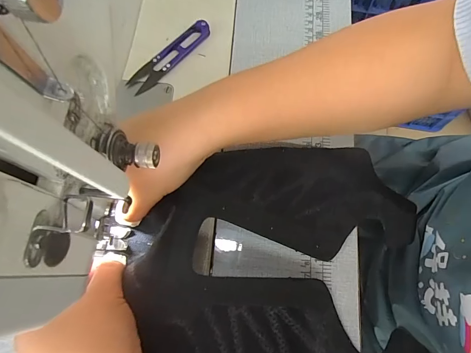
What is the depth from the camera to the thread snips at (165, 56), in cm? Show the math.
Opposite edges: (129, 87), (205, 20)
Real span across the view: about 10.2 cm
Apparent span = sqrt((205 - 129)^2 + (87 - 20)^2) = 101 px
Focal length: about 310 px
Depth = focal length * real span / apparent span = 310 * 10.2 / 101 = 31.3 cm
